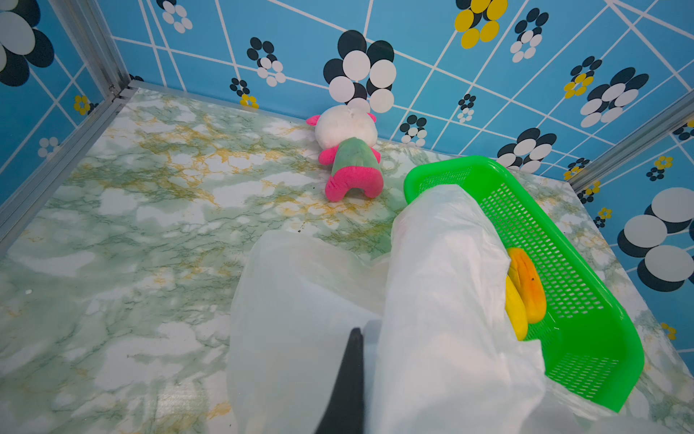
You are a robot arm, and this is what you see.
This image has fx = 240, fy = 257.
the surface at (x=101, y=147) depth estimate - 36.9 cm.
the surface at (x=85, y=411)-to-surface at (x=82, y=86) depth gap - 19.0 cm.
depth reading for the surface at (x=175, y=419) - 24.4 cm.
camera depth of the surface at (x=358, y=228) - 42.7 cm.
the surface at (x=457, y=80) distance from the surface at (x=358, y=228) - 36.0 cm.
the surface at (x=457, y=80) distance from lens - 51.4 cm.
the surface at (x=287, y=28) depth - 42.9 cm.
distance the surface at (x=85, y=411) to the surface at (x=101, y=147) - 32.6 cm.
